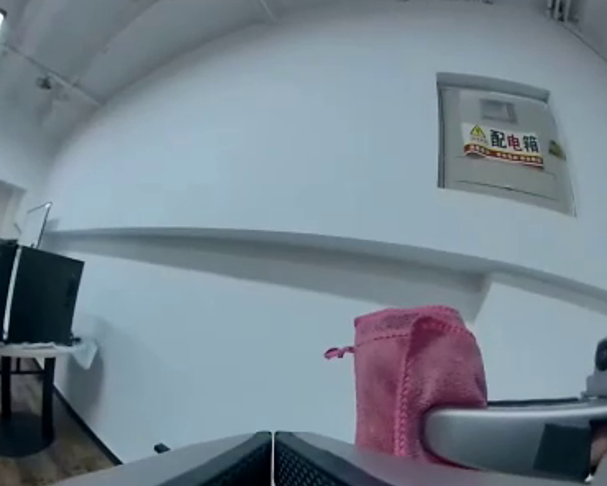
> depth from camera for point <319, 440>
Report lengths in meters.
0.082 meters
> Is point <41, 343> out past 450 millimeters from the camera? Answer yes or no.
Yes
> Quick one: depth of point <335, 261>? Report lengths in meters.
0.923 meters
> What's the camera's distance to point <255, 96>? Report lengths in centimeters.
124.6 centimeters
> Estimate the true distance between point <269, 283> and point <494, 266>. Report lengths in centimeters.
77.6 centimeters
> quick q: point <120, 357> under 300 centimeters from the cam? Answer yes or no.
Yes
